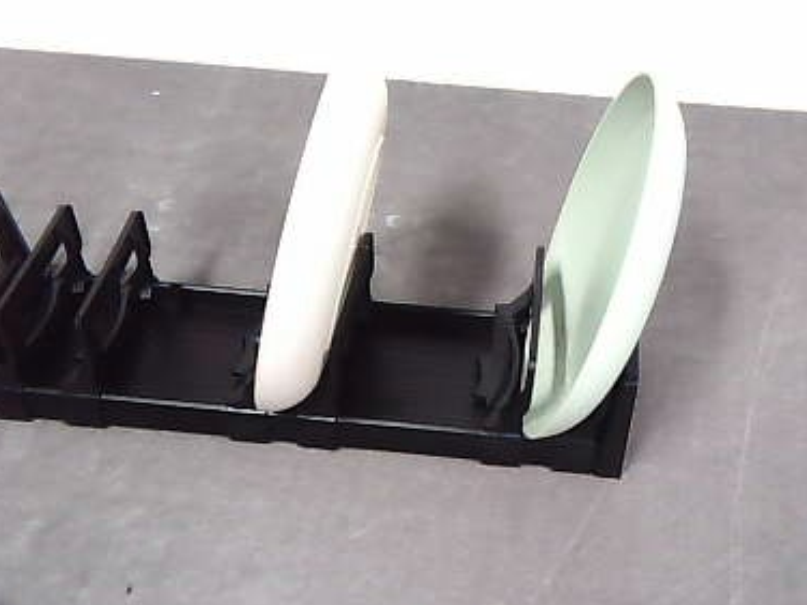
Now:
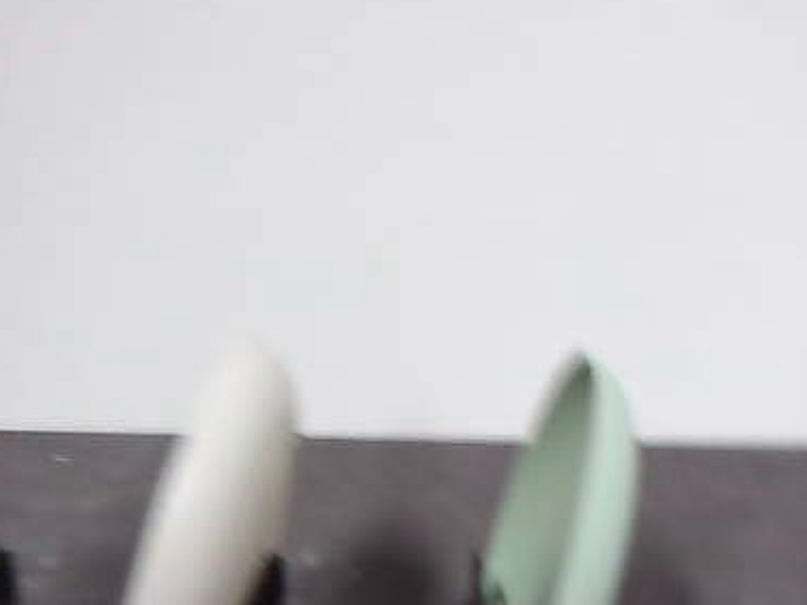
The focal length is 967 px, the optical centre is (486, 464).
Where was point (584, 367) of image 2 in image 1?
[653, 81]
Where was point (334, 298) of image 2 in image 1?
out of view
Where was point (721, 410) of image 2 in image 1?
[797, 76]
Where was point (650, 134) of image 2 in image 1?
out of view
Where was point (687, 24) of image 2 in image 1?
out of view
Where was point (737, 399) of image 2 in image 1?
out of view
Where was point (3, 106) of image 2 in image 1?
out of view
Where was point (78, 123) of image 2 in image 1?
out of view
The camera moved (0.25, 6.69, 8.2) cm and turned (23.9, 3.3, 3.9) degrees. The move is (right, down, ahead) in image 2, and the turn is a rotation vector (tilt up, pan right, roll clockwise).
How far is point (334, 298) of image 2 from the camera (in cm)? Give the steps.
In image 1: out of view, so can't triangulate
Depth ≈ 76.2 cm
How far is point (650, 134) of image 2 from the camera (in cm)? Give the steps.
In image 1: out of view, so can't triangulate
Depth ≈ 70.5 cm
